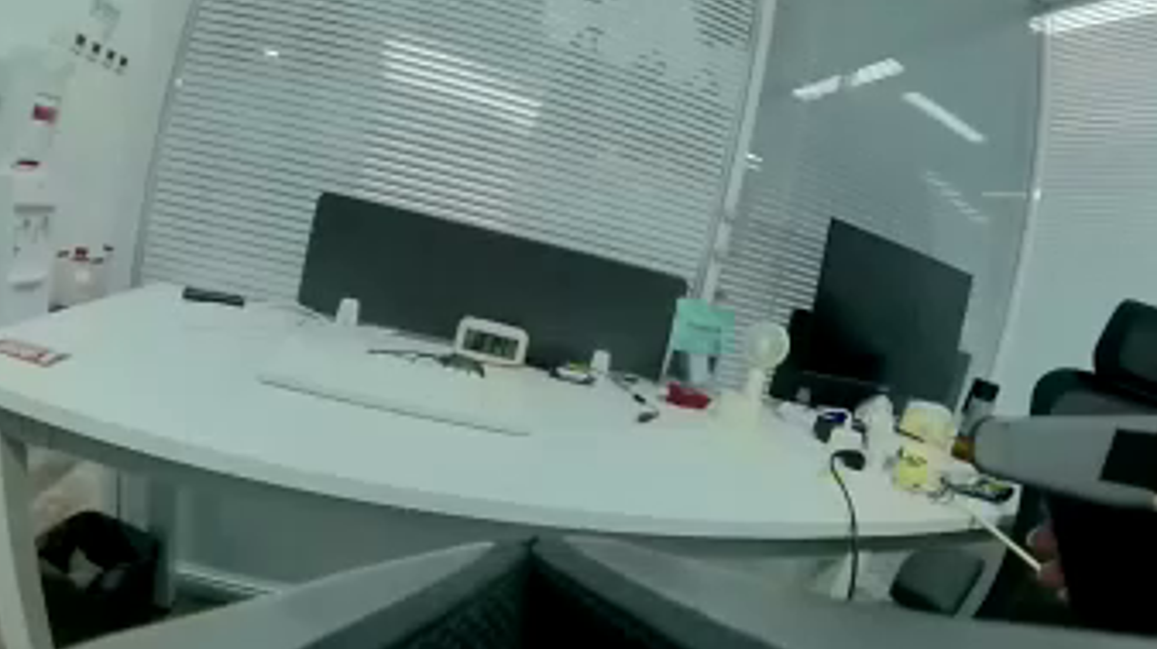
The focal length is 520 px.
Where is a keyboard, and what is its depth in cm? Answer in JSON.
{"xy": [324, 362], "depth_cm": 68.9}
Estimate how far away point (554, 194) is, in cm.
110.9
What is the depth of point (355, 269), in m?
0.98
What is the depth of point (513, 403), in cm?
73.3
